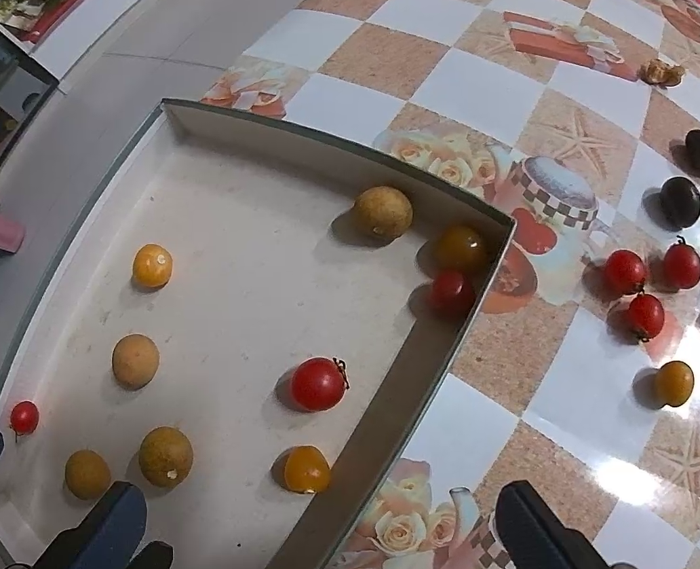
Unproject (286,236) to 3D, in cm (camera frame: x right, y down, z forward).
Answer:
(-3.2, -2.5, 21.2)

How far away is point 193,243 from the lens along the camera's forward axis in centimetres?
21.9

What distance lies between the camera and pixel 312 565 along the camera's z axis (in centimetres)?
15.5

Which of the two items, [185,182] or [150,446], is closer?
[150,446]

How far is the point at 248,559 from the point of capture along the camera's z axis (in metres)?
0.160

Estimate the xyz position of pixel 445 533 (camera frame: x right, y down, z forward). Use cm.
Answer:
(4.5, 10.8, 15.8)

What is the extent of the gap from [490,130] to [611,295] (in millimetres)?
111

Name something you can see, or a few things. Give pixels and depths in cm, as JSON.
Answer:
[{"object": "lone orange tomato", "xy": [674, 383], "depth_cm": 14.6}, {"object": "table", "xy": [568, 419], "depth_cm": 16.6}]

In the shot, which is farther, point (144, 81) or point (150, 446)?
point (144, 81)

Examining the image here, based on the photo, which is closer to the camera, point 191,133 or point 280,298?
point 280,298

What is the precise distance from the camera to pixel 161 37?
1.206 meters

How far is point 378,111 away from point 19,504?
1.128 feet

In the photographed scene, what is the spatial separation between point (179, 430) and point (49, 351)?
11.5cm

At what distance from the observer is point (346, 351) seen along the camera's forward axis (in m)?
0.188

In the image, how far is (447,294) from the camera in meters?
0.173

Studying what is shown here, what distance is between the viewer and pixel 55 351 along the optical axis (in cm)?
21.4

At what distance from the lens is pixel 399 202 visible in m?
0.184

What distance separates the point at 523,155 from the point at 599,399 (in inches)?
5.23
